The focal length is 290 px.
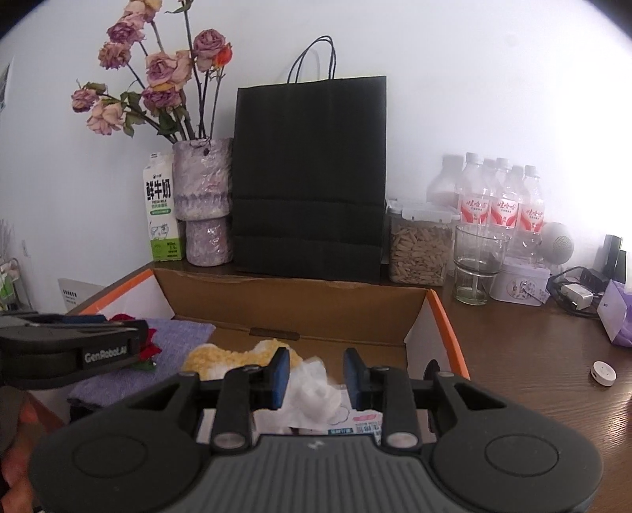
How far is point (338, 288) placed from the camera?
0.972 feet

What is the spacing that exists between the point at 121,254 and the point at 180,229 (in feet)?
1.17

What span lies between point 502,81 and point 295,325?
1.886 ft

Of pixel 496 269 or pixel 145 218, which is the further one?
pixel 145 218

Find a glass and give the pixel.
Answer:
[478, 264]

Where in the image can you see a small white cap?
(602,372)

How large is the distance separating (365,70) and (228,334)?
50.5cm

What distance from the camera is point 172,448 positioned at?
0.160ft

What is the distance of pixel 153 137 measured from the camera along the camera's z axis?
22.63 inches

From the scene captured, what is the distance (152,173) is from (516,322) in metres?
0.70

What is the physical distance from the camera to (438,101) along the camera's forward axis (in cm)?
42.7

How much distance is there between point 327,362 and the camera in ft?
0.95

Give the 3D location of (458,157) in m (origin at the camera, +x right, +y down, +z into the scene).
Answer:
(0.262, -0.236, 0.461)

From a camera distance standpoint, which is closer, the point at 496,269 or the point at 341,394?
the point at 341,394

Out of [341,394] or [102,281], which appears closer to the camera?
[341,394]

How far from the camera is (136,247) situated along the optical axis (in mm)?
714

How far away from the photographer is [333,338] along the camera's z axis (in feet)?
1.06

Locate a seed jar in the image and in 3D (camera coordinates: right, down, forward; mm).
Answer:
[420, 245], at (162, -62, 437)

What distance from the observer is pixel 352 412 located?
17.2cm

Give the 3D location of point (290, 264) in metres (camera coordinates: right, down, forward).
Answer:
(-0.045, -0.034, 0.497)
